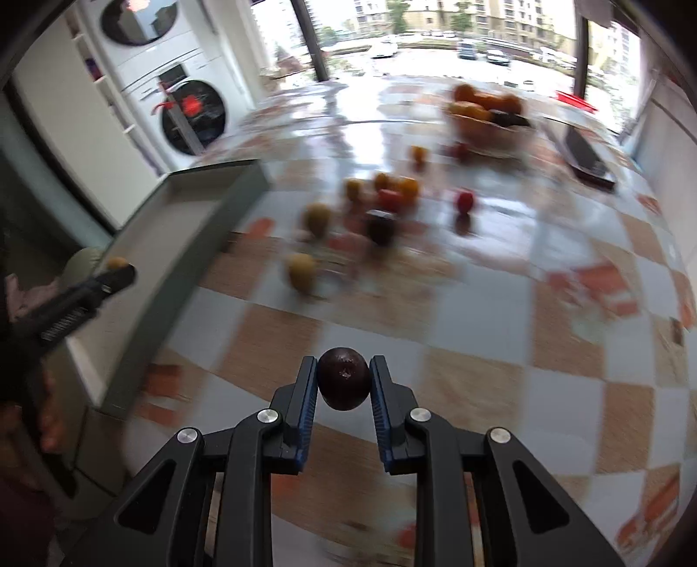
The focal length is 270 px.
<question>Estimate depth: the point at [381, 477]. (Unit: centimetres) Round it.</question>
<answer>12 cm</answer>
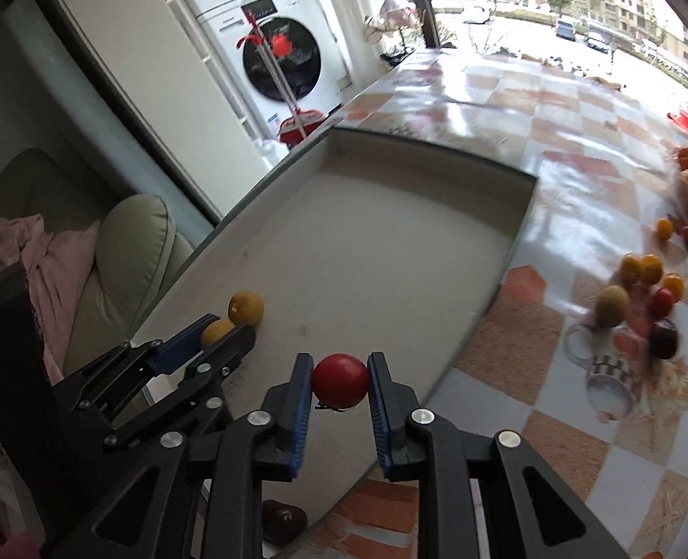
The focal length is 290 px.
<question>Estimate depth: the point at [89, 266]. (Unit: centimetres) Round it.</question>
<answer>56 cm</answer>
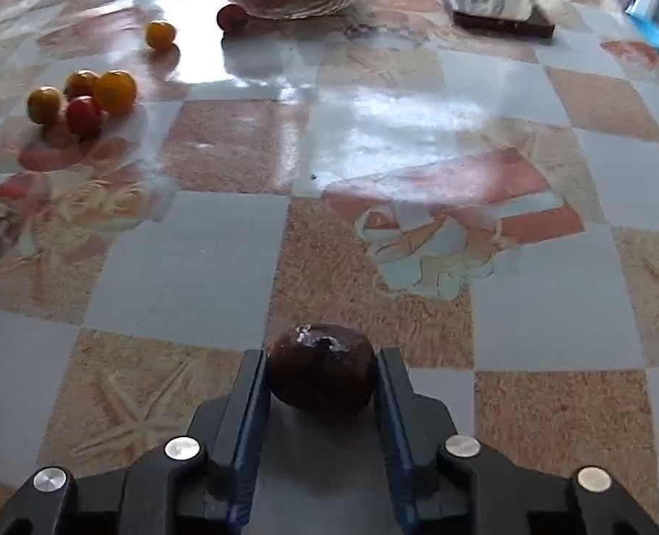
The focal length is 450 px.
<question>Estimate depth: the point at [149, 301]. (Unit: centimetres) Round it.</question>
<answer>14 cm</answer>
